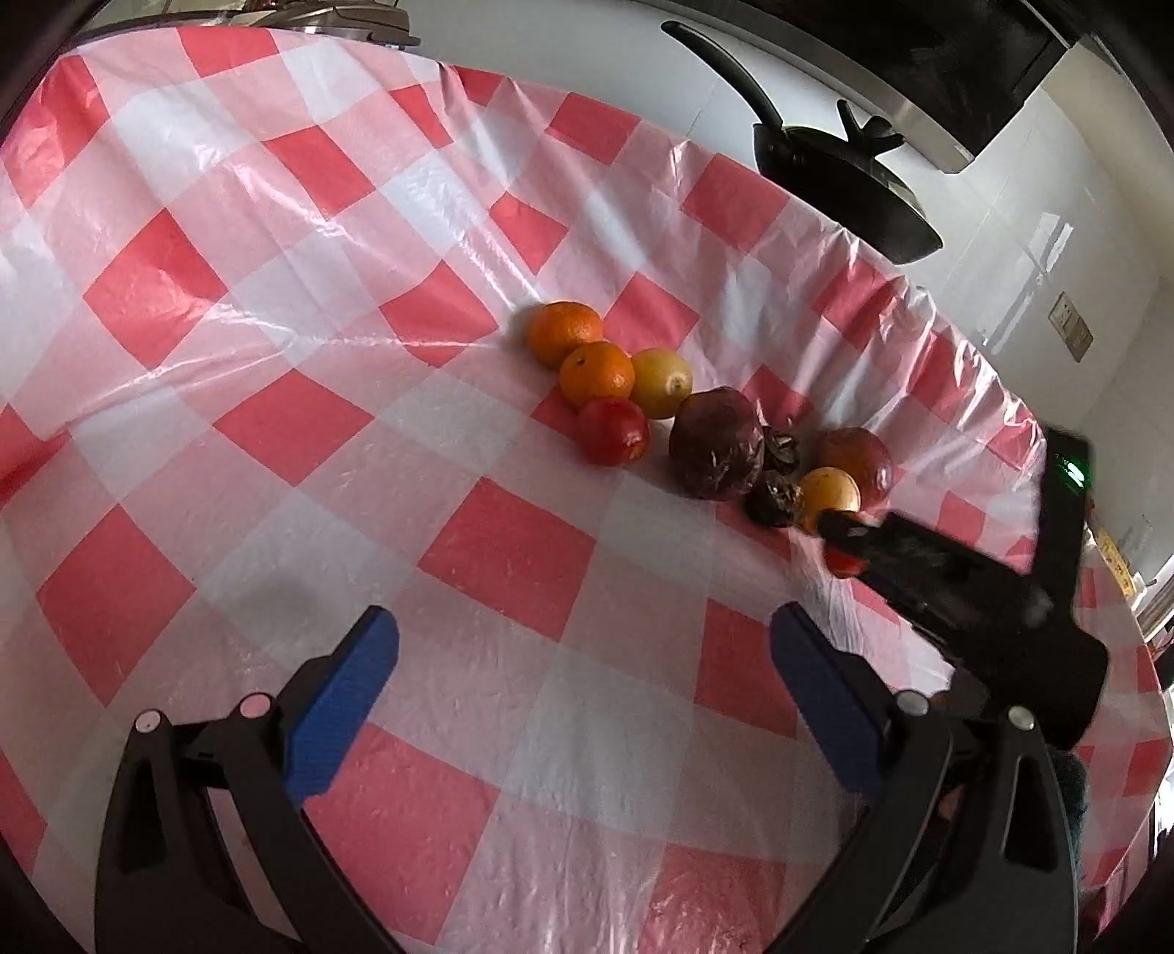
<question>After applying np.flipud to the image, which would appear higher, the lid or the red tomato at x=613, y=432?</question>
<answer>The red tomato.</answer>
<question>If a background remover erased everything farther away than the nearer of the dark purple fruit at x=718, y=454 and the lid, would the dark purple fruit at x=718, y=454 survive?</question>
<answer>Yes.</answer>
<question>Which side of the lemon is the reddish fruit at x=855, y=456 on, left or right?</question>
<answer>Right.</answer>
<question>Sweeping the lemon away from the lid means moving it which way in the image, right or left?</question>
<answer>Left.</answer>
